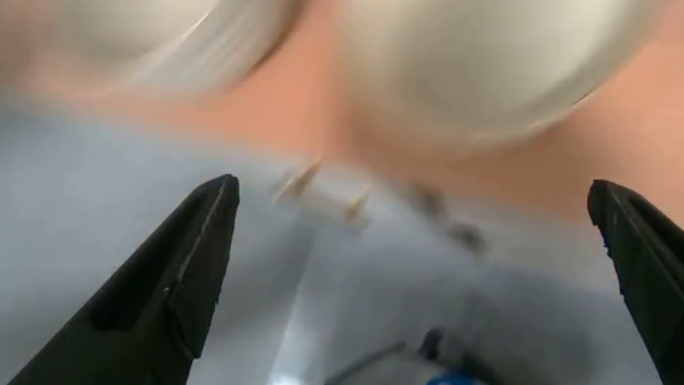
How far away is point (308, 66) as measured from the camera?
0.958ft

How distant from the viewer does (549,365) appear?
0.825 m

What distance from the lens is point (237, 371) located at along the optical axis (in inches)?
39.16

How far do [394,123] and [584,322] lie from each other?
0.756 meters

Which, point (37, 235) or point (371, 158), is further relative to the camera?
point (37, 235)

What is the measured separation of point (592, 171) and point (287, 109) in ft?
0.577

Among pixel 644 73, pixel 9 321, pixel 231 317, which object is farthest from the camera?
pixel 231 317

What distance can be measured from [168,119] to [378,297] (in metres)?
0.769

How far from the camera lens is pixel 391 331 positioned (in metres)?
0.990

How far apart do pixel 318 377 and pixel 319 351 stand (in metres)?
0.056

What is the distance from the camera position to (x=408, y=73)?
256 millimetres

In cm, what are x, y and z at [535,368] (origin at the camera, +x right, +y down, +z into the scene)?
(36.6, 33.4, 83.7)

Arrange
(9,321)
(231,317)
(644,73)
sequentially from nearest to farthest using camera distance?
1. (644,73)
2. (9,321)
3. (231,317)

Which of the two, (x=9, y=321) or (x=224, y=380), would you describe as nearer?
(x=9, y=321)

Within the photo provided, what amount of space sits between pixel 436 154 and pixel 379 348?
0.839 metres

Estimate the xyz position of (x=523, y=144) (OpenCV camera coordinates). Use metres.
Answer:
(0.087, -0.023, 0.216)

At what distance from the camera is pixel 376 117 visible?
25.7 centimetres

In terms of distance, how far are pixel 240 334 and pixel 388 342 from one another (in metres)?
0.310

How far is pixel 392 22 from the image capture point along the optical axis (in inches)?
10.33

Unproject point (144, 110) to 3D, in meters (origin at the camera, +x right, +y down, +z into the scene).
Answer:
(-0.141, -0.059, 0.348)

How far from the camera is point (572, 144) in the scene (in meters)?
0.206

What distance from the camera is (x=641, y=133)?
19.4 cm
